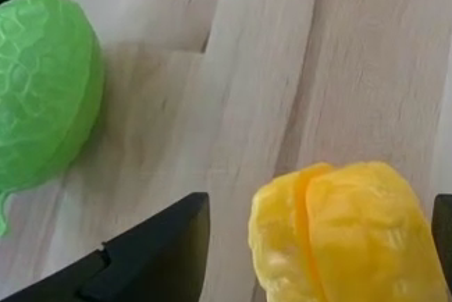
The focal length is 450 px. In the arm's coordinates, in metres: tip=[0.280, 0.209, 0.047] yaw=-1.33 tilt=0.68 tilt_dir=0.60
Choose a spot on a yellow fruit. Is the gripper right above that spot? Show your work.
Yellow fruit: at (348, 262)
Where the gripper would land: (325, 212)
Error right in the image ~ 0.005 m
Error up in the image ~ -0.012 m
Image right, in the arm's axes = (cos(yaw), sin(yaw)) = (cos(-1.33), sin(-1.33)) = (0.238, -0.971)
Image up, in the arm's axes = (-sin(yaw), cos(yaw)) = (0.971, 0.238)
Move = error right * image right + error up * image up = 0.005 * (0.238, -0.971) + (-0.012) * (0.971, 0.238) = (-0.010, -0.008) m
Target = tip + move = (0.280, 0.209) + (-0.010, -0.008) = (0.270, 0.201) m
Distance to move = sqrt((-0.010)**2 + (-0.008)**2) = 0.013 m
Lined up (within 0.02 m)? 0.013 < 0.02, so yes
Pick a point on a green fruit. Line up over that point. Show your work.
Green fruit: at (18, 92)
Where the gripper would land: (325, 212)
Error right in the image ~ -0.092 m
Error up in the image ~ 0.037 m
Image right, in the arm's axes = (cos(yaw), sin(yaw)) = (cos(-1.33), sin(-1.33)) = (0.238, -0.971)
Image up, in the arm's axes = (-sin(yaw), cos(yaw)) = (0.971, 0.238)
Move = error right * image right + error up * image up = -0.092 * (0.238, -0.971) + 0.037 * (0.971, 0.238) = (0.014, 0.098) m
Target = tip + move = (0.280, 0.209) + (0.014, 0.098) = (0.294, 0.307) m
Distance to move = sqrt(0.014**2 + 0.098**2) = 0.099 m
Lined up already (within 0.02 m)? 0.099 >= 0.02, so no
